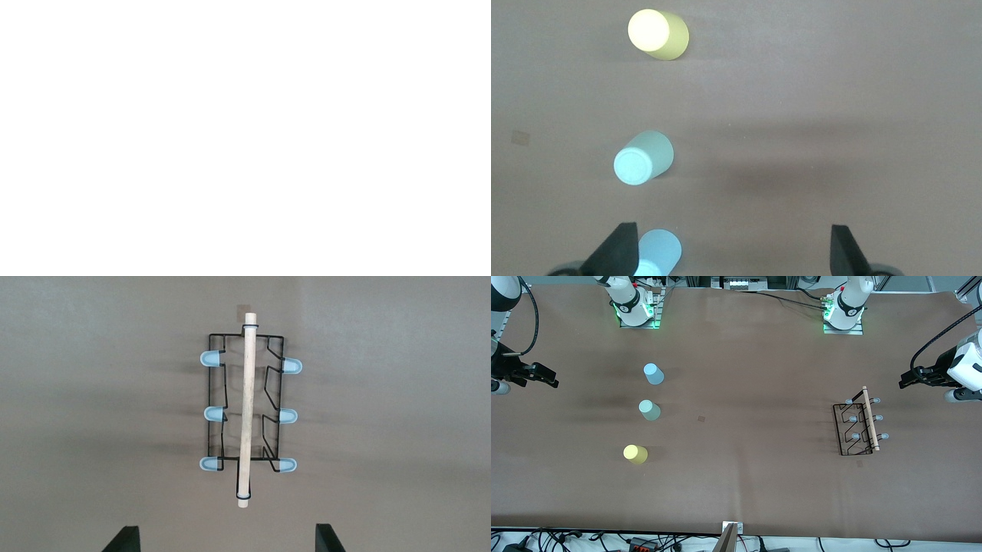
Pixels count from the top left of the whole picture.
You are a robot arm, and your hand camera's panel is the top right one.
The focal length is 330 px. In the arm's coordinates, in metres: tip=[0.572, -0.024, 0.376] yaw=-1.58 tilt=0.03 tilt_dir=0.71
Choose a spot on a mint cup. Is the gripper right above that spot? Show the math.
Mint cup: at (641, 156)
Where the gripper would land: (755, 127)
Gap right in the image ≈ -0.162 m
Gap up in the image ≈ -0.027 m
Image right, in the arm's axes = (cos(yaw), sin(yaw)) = (cos(-1.58), sin(-1.58)) = (-0.009, -1.000)
Image up, in the arm's axes = (-sin(yaw), cos(yaw)) = (1.000, -0.009)
Move = gap right × image right + gap up × image up = -0.162 × (-0.009, -1.000) + (-0.027) × (1.000, -0.009) = (-0.026, 0.162) m
New position = tip + move = (0.572, -0.024) + (-0.026, 0.162) = (0.546, 0.138) m
Distance to move = √((-0.026)² + 0.162²) = 0.164 m
Lined up (within 0.02 m)? 0.164 ≥ 0.02, so no
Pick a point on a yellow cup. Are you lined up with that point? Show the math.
Yellow cup: at (657, 33)
Where the gripper would land: (755, 127)
Gap right in the image ≈ -0.129 m
Gap up in the image ≈ 0.143 m
Image right, in the arm's axes = (cos(yaw), sin(yaw)) = (cos(-1.58), sin(-1.58)) = (-0.009, -1.000)
Image up, in the arm's axes = (-sin(yaw), cos(yaw)) = (1.000, -0.009)
Move = gap right × image right + gap up × image up = -0.129 × (-0.009, -1.000) + 0.143 × (1.000, -0.009) = (0.144, 0.128) m
New position = tip + move = (0.572, -0.024) + (0.144, 0.128) = (0.716, 0.104) m
Distance to move = √(0.144² + 0.128²) = 0.193 m
Lined up (within 0.02 m)? 0.193 ≥ 0.02, so no
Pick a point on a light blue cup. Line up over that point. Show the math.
Light blue cup: at (654, 259)
Where the gripper would land: (755, 127)
Gap right in the image ≈ -0.156 m
Gap up in the image ≈ -0.193 m
Image right, in the arm's axes = (cos(yaw), sin(yaw)) = (cos(-1.58), sin(-1.58)) = (-0.009, -1.000)
Image up, in the arm's axes = (-sin(yaw), cos(yaw)) = (1.000, -0.009)
Move = gap right × image right + gap up × image up = -0.156 × (-0.009, -1.000) + (-0.193) × (1.000, -0.009) = (-0.192, 0.158) m
New position = tip + move = (0.572, -0.024) + (-0.192, 0.158) = (0.380, 0.134) m
Distance to move = √((-0.192)² + 0.158²) = 0.249 m
Lined up before the move (within 0.02 m)? 0.249 ≥ 0.02, so no
